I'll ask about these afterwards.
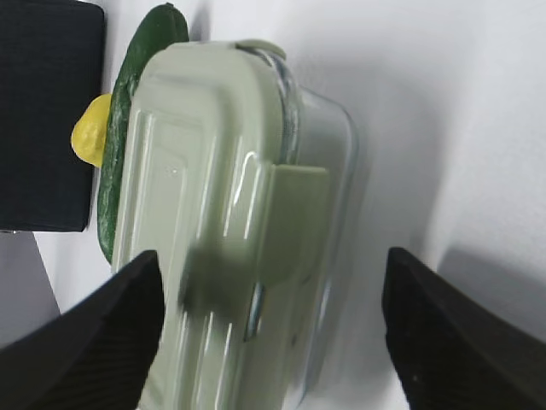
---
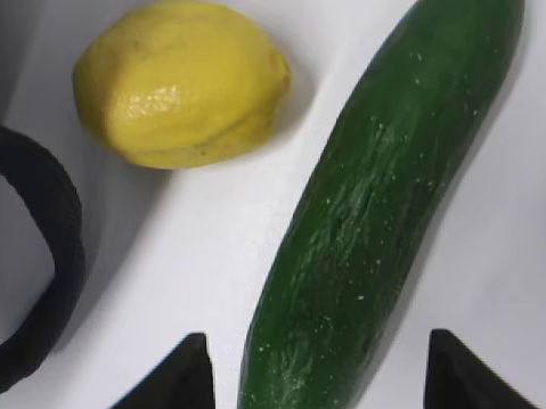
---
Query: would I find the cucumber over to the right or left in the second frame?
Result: Right.
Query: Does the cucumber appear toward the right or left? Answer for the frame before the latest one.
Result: Left.
